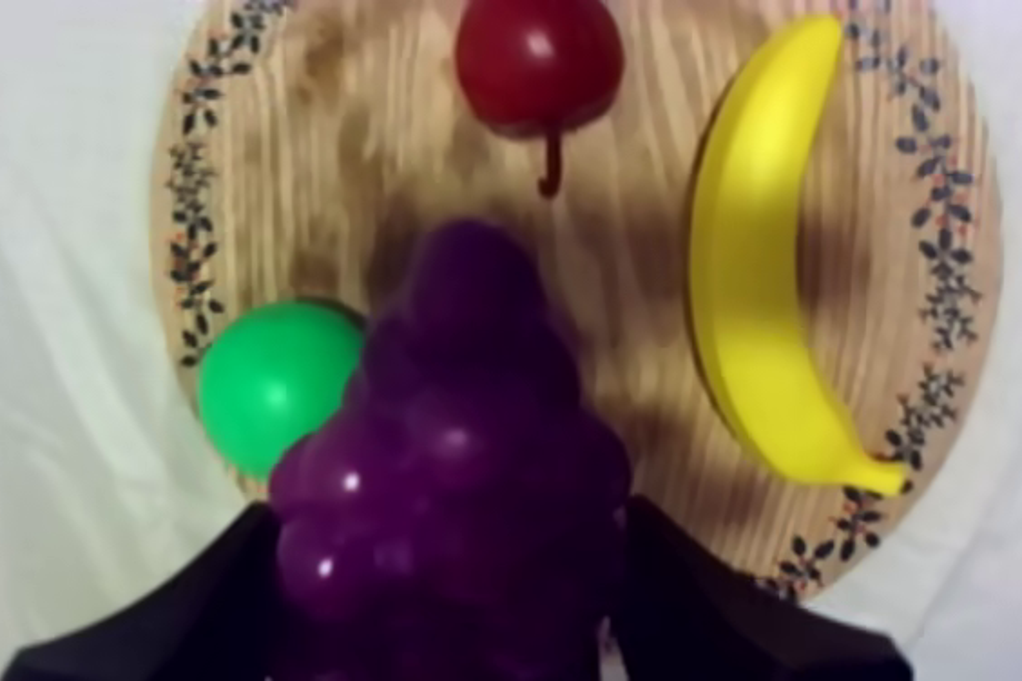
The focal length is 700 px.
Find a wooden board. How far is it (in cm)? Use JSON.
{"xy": [348, 162], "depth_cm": 25.6}
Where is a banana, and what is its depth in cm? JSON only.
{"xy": [765, 272], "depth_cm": 18.8}
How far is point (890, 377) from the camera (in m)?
0.204
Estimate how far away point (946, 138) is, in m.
0.174
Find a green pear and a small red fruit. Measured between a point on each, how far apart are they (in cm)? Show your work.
Green pear: at (267, 384), depth ≈ 22.7 cm
Small red fruit: at (537, 66), depth ≈ 18.3 cm
Difference in the image plane ≈ 12.4 cm
Depth difference = 22.7 - 18.3 = 4.4 cm
Straight-line distance = √(difference in the image plane² + depth difference²) = √(12.4² + 4.4²) = 13.2 cm
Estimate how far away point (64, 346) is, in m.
0.343
